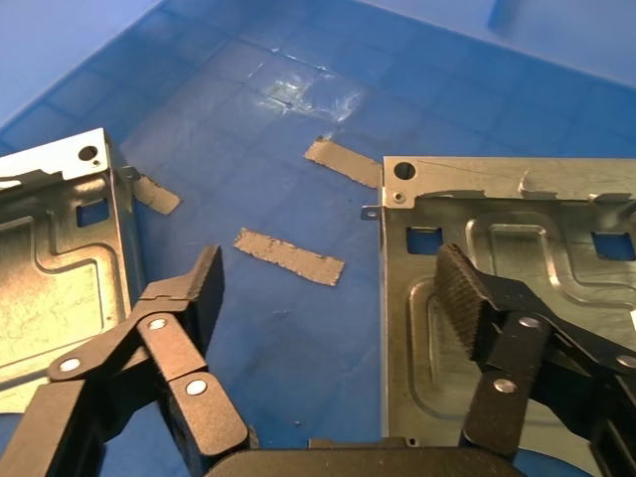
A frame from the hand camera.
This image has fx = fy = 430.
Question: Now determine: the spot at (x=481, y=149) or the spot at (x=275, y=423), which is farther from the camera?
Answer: The spot at (x=481, y=149), by depth.

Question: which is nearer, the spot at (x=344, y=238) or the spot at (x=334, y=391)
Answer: The spot at (x=334, y=391) is nearer.

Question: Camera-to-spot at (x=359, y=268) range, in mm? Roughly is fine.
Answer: It's about 219 mm away.

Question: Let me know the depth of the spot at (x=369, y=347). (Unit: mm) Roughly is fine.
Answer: The camera is 200 mm from the spot at (x=369, y=347).

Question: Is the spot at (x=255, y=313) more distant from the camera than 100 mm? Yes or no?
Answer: Yes.

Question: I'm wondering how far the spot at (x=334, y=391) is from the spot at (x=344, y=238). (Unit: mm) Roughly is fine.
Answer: Roughly 77 mm in a straight line.

